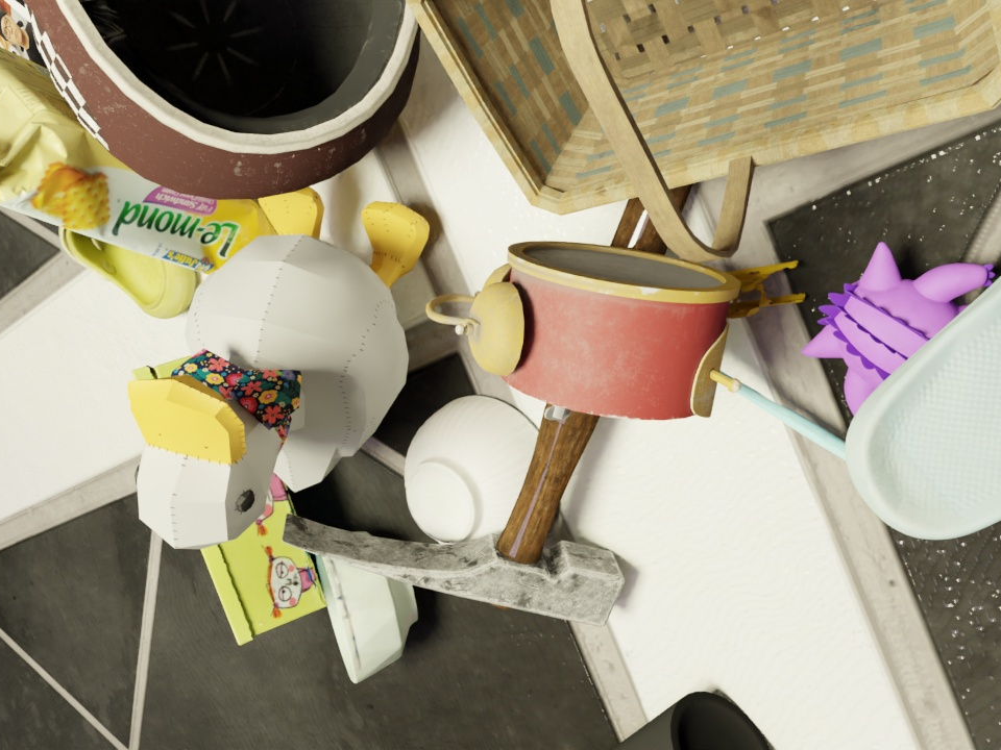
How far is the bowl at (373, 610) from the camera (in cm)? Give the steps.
Edge pixels: (318, 553), (356, 683)
Real size ≈ 10.5 cm
Size in the image = √((356 − 318)² + (683 − 553)²) = 135 px
Focal length ≈ 960 px
Depth = focal length × real size ÷ size in the image = 960 × 10.5 ÷ 135 = 74.7 cm
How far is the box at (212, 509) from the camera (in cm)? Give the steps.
Edge pixels: (210, 353), (240, 644)
Real size ≈ 23.2 cm
Size in the image = √((240 − 210)² + (644 − 353)²) = 293 px
Depth = focal length × real size ÷ size in the image = 960 × 23.2 ÷ 293 = 76.0 cm
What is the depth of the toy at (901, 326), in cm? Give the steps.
Edge pixels: (846, 405), (991, 265)
Real size ≈ 10.2 cm
Size in the image = √((991 − 846)² + (405 − 265)²) = 202 px
Depth = focal length × real size ÷ size in the image = 960 × 10.2 ÷ 202 = 48.5 cm
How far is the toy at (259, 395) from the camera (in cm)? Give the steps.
Edge pixels: (400, 204), (163, 541)
Real size ≈ 26.0 cm
Size in the image = √((400 − 163)² + (541 − 204)²) = 412 px
Depth = focal length × real size ÷ size in the image = 960 × 26.0 ÷ 412 = 60.6 cm
